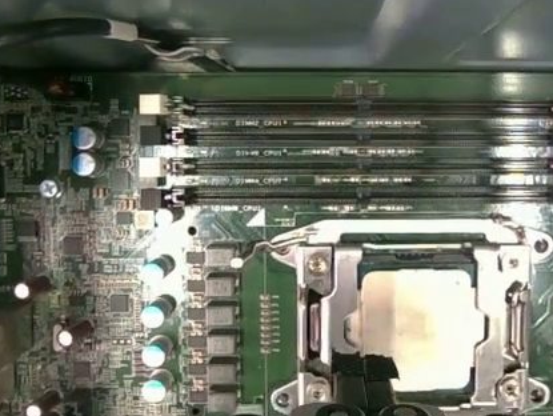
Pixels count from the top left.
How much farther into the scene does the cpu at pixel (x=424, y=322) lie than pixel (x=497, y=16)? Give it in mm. 67 millimeters
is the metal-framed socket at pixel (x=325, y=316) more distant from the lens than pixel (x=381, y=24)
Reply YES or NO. YES
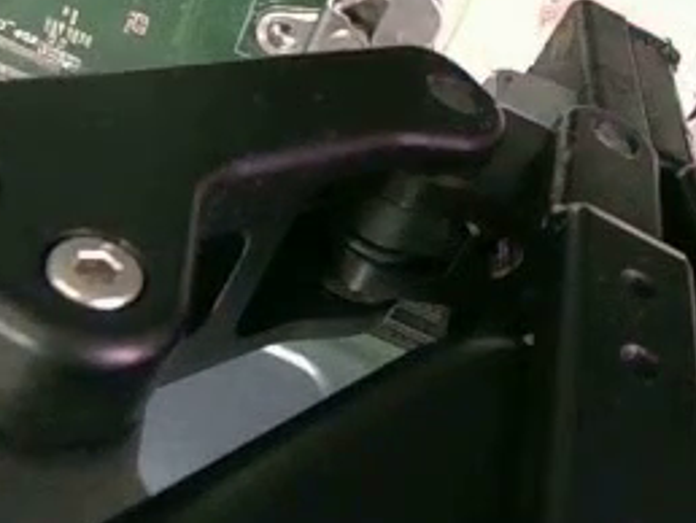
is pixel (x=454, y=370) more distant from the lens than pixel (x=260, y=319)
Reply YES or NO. NO
